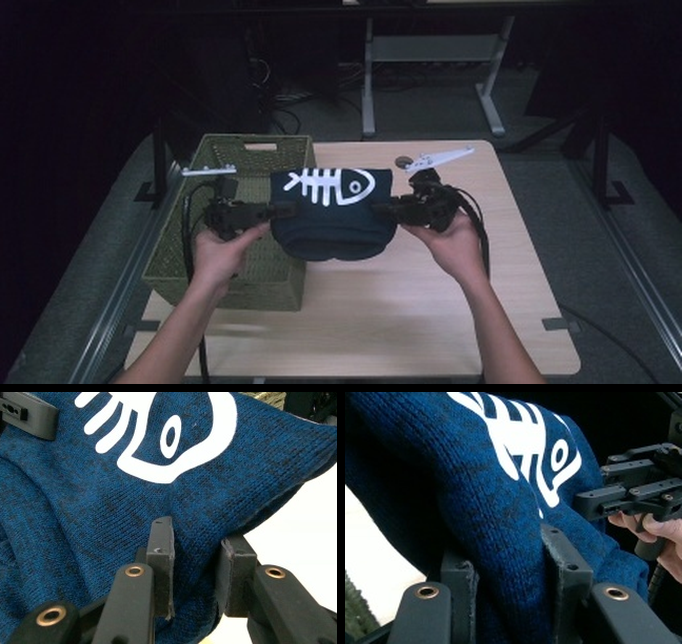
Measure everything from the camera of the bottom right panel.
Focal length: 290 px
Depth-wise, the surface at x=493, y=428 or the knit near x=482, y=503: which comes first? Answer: the knit near x=482, y=503
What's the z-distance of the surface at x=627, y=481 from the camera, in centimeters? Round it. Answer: approximately 26 centimeters
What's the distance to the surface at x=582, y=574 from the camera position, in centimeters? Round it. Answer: approximately 8 centimeters
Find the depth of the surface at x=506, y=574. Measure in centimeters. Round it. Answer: approximately 8 centimeters
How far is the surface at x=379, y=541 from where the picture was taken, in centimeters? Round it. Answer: approximately 31 centimeters
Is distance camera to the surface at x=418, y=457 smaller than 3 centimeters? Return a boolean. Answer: false
